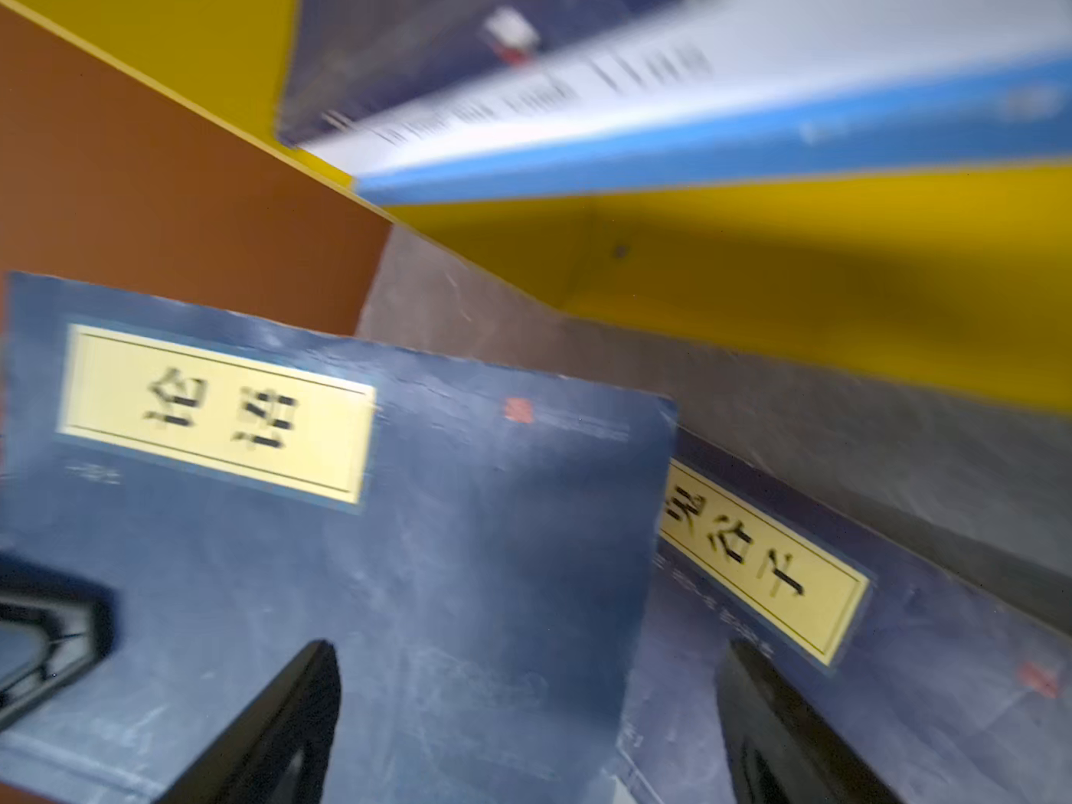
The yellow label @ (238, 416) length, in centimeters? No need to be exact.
9
